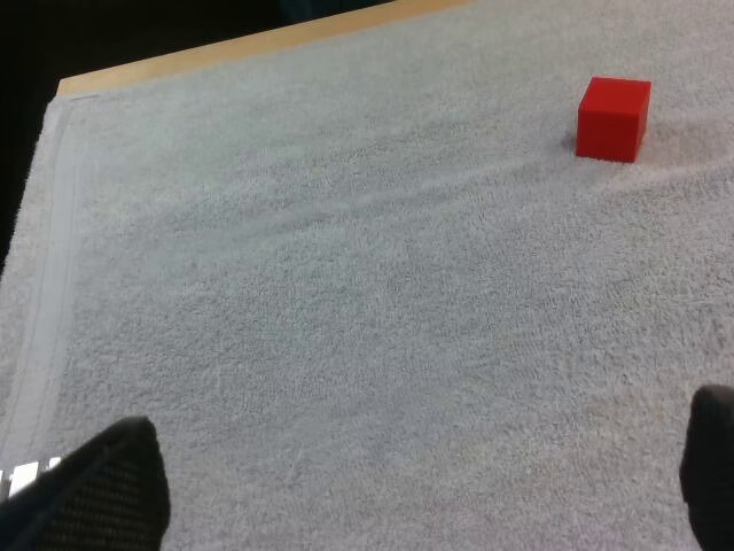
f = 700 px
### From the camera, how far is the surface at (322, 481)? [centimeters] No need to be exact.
35 centimeters

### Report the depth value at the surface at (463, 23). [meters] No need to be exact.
0.62 meters

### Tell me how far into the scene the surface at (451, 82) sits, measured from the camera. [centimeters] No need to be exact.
56 centimeters

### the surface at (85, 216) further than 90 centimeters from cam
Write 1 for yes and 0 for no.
0

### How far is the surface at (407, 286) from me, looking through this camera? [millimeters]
421 millimeters

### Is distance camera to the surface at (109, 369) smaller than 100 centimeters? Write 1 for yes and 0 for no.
1

